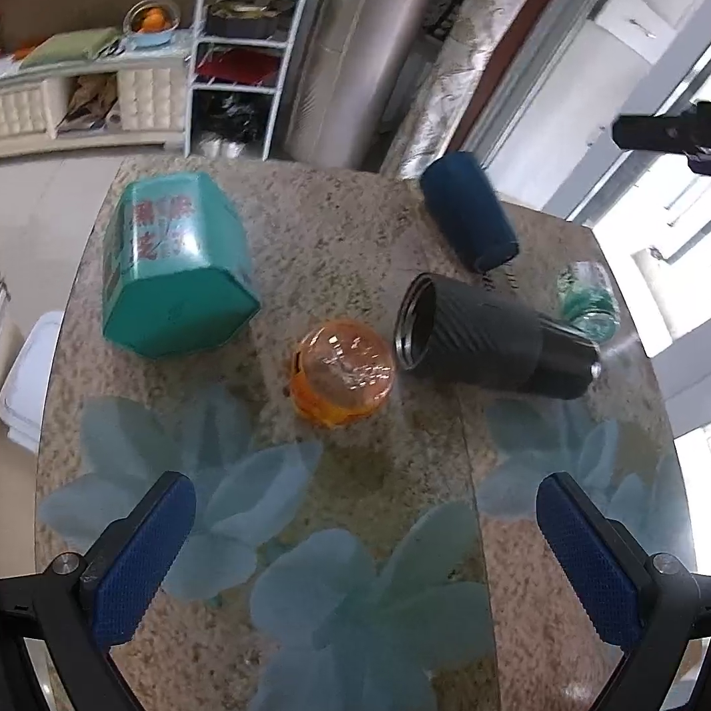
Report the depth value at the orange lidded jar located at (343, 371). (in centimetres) Around 25.3 centimetres
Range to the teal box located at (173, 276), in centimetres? Around 20.3 centimetres
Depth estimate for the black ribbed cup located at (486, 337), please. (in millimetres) Around 281 millimetres
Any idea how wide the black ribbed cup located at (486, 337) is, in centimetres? Around 7.4 centimetres
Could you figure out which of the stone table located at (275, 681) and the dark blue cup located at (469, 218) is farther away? The dark blue cup
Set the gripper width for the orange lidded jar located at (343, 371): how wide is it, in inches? Around 2.8 inches
